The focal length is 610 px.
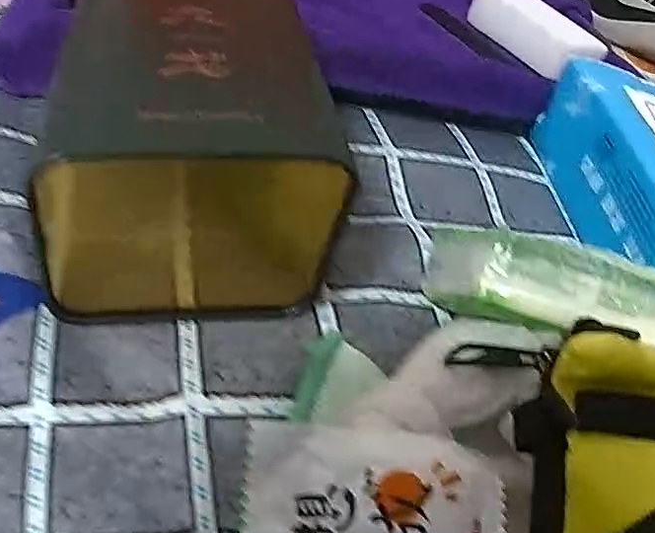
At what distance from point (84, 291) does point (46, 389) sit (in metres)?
0.029

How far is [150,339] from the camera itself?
0.168 m

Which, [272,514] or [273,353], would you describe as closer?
[272,514]

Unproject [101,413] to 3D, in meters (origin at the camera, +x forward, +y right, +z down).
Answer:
(0.148, -0.060, 0.037)

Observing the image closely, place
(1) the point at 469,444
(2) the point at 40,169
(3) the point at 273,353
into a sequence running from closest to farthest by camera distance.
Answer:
(2) the point at 40,169
(1) the point at 469,444
(3) the point at 273,353

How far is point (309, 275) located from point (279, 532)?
75 millimetres

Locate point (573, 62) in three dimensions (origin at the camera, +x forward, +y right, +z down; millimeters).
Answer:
(258, 113, -100)

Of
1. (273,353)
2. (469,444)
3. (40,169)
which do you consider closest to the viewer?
(40,169)

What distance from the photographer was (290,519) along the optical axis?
125 millimetres

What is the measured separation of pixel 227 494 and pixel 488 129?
0.747 feet

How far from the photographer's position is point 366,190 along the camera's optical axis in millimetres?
237

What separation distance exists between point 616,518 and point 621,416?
0.027 metres

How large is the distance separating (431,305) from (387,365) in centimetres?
3.3

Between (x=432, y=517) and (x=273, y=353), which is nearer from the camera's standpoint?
(x=432, y=517)

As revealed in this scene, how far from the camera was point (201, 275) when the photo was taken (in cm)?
16.5

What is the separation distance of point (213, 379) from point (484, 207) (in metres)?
0.143

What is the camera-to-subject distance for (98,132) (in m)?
0.131

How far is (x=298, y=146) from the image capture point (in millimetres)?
142

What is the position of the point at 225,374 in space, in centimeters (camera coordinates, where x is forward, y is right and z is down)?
(16.6, -2.9, 3.0)

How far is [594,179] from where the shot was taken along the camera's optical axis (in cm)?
24.6

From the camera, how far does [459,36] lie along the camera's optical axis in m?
0.361

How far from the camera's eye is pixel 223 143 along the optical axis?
0.136 metres
